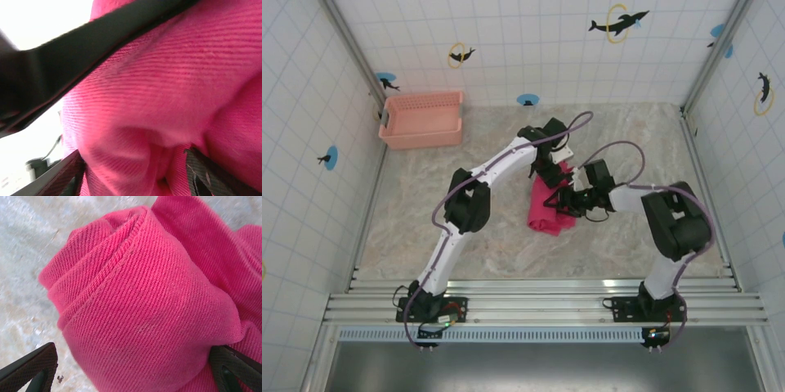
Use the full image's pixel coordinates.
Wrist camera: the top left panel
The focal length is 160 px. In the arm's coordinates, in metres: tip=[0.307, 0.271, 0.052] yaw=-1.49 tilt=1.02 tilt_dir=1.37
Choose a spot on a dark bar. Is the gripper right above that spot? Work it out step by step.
Dark bar: pixel (82, 53)
Going straight down, the gripper lands at: (135, 157)
Offset right in the image: about 0.019 m (measured parallel to the ground, though from here the point appears left of the landing spot)
Offset up in the image: about 0.058 m
Image right, in the arm's axes = (cos(yaw), sin(yaw)) = (cos(-1.49), sin(-1.49)) = (0.081, -0.997)
Image up, in the arm's axes = (-sin(yaw), cos(yaw)) = (0.997, 0.081)
Move = offset right * image right + offset up * image up = 0.019 * (0.081, -0.997) + 0.058 * (0.997, 0.081) = (0.059, -0.014) m
New position = tip + move = (0.307, 0.271) + (0.059, -0.014) = (0.366, 0.257) m
Length of the move = sqrt(0.059^2 + (-0.014)^2) = 0.061 m
Lined up (within 0.02 m)? 0.061 >= 0.02, so no
